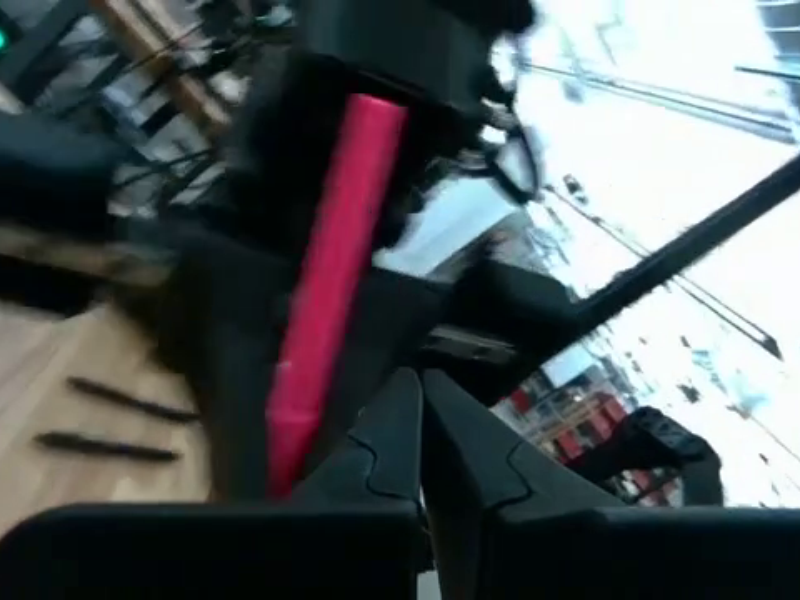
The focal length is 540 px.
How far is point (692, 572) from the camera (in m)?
0.036
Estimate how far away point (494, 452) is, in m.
0.070
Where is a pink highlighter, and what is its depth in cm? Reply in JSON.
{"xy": [374, 119], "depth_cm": 12.2}
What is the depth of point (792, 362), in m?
3.715
